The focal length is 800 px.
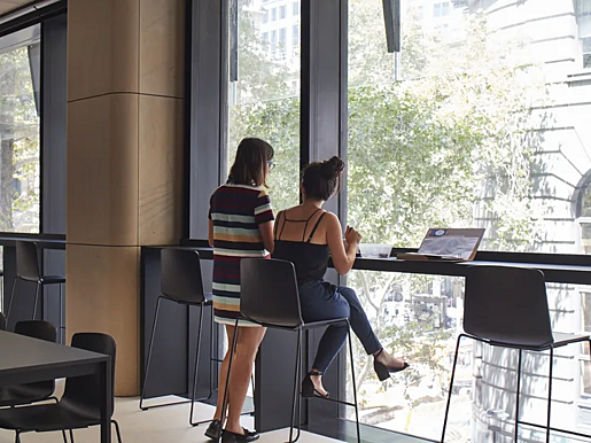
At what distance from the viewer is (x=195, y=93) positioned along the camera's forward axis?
5632mm

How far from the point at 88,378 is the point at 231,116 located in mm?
2771

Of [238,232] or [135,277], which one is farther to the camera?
[135,277]

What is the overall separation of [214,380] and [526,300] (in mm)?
3003

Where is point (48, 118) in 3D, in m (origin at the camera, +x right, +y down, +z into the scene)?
(-2.14, -0.89, 6.99)

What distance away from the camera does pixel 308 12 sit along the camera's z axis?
4637 mm

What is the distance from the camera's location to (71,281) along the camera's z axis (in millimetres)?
5733

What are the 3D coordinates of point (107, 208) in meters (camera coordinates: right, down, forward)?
(-1.27, -0.09, 5.42)

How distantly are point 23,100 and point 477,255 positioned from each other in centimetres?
508

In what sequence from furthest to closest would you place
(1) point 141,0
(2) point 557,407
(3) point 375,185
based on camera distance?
(1) point 141,0, (3) point 375,185, (2) point 557,407

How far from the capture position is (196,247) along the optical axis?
5417 millimetres

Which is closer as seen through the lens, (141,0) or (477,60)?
(477,60)

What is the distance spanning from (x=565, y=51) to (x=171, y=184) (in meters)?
2.90

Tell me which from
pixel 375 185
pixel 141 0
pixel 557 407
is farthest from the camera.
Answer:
pixel 141 0

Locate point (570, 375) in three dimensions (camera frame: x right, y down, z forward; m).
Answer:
(1.28, 0.71, 3.73)

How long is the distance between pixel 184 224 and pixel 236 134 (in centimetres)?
74

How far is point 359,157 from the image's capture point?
458 centimetres

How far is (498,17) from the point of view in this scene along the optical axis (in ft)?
13.0

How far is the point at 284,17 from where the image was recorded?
508 cm

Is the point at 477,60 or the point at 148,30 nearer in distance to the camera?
the point at 477,60

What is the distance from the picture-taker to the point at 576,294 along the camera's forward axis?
12.2 feet

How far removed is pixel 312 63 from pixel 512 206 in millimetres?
1458

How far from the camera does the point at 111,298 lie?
540 cm
